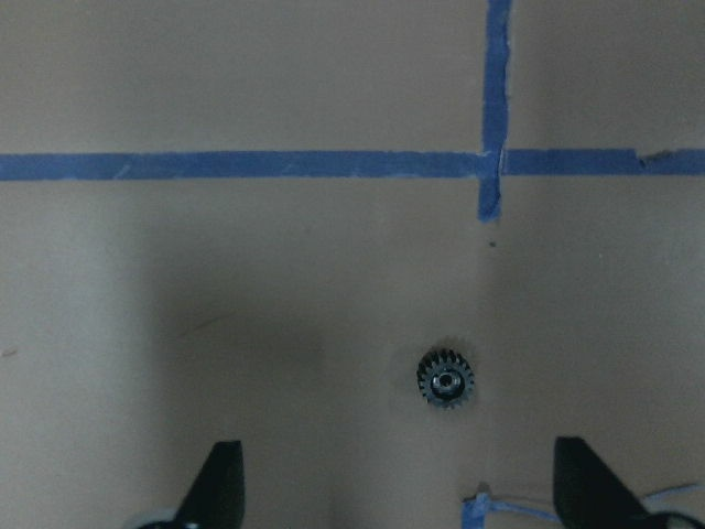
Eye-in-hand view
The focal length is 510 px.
(1) To pick up the small dark toothed metal gear, how wide is it across?
Solution: ~23 mm
